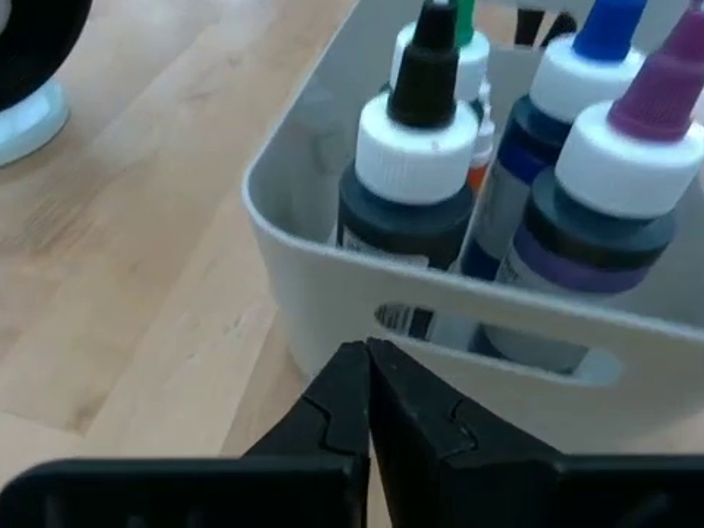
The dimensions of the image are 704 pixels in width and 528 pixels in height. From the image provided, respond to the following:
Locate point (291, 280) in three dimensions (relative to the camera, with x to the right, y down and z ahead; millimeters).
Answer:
(-16, 4, 123)

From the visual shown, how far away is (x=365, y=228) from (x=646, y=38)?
0.199m

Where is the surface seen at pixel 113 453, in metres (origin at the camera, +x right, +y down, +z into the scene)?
(-0.081, 0.065, 0.154)

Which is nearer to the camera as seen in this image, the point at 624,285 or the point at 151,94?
the point at 624,285

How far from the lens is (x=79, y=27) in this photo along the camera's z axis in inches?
9.81

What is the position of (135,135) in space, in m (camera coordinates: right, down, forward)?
(-0.129, -0.077, 0.275)

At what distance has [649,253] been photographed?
0.119 m

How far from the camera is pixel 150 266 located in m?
0.209

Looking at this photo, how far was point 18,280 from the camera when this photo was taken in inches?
7.85

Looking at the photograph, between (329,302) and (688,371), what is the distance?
84 mm

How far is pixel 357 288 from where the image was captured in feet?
0.381

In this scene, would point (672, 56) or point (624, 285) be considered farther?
point (624, 285)

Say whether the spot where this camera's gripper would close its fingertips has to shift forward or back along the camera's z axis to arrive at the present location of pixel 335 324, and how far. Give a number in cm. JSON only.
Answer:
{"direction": "forward", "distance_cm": 2.4}

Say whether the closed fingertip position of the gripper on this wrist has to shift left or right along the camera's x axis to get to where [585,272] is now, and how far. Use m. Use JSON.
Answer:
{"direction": "right", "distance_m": 0.057}

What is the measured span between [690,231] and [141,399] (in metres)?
0.194

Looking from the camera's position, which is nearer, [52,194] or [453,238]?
[453,238]

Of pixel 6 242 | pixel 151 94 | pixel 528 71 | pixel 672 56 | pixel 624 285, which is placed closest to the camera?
pixel 672 56

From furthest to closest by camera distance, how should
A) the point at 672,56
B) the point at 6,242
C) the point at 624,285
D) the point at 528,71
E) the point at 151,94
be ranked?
1. the point at 151,94
2. the point at 528,71
3. the point at 6,242
4. the point at 624,285
5. the point at 672,56

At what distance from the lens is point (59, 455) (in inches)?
6.00

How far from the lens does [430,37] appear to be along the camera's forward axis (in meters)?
0.102

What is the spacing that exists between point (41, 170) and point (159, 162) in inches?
2.52

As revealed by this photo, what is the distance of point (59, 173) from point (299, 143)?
0.166 meters

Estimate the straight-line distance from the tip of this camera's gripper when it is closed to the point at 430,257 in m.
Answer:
0.031

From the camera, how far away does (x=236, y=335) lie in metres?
0.188

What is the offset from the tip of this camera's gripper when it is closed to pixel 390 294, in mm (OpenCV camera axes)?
(7, -13, 5)

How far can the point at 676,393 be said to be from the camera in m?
0.120

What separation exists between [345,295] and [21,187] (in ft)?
0.711
